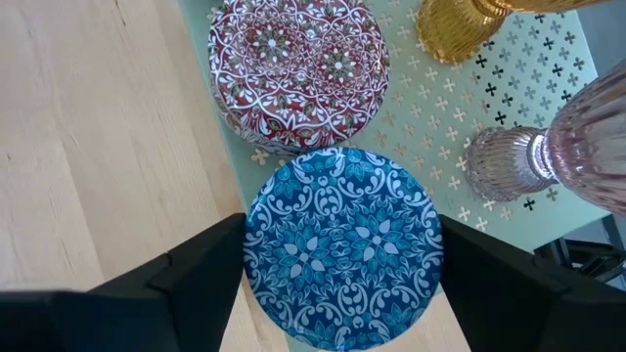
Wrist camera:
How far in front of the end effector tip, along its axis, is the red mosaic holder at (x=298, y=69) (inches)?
Approx. 0.3 in.
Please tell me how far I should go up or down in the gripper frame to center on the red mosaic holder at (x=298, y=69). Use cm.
The up/down offset of the red mosaic holder at (x=298, y=69) from the tool axis, in the gripper's own frame, is 5.2 cm up.
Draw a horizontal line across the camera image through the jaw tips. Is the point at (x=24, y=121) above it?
Yes.
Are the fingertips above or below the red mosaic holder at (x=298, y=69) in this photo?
The fingertips appear below the red mosaic holder at (x=298, y=69) in the photo.
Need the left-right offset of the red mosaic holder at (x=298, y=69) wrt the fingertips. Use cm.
1.5 cm to the left, roughly.
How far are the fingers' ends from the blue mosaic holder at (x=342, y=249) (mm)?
The fingertips are 17 mm from the blue mosaic holder at (x=342, y=249).
